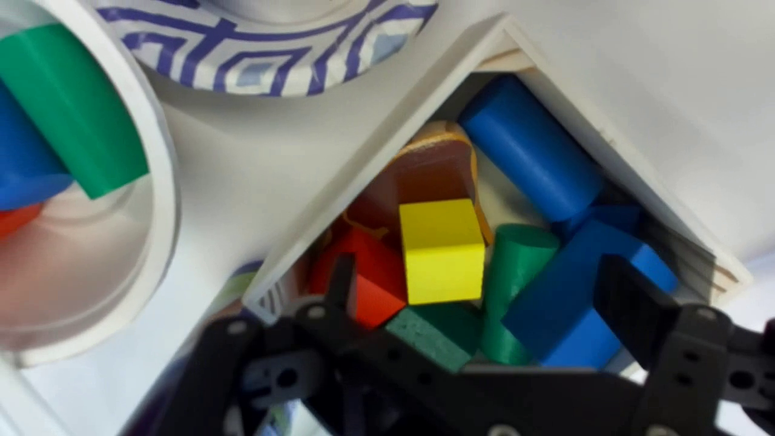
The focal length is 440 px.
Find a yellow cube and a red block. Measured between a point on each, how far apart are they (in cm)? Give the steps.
Yellow cube: pixel (439, 223), depth: about 17.6 cm
Red block: pixel (378, 300), depth: about 17.9 cm
Offset in the image plane: about 4.0 cm
Depth offset = 17.9 - 17.6 = 0.3 cm
Distance = sqrt(offset in the image plane^2 + depth offset^2) = sqrt(4.0^2 + 0.3^2) = 4.0 cm
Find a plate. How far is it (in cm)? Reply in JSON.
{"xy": [221, 52], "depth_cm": 16.4}
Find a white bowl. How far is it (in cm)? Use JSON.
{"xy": [85, 261], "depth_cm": 20.2}
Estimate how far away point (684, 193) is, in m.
0.22
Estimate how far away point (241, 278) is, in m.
0.21
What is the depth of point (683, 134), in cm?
20.6
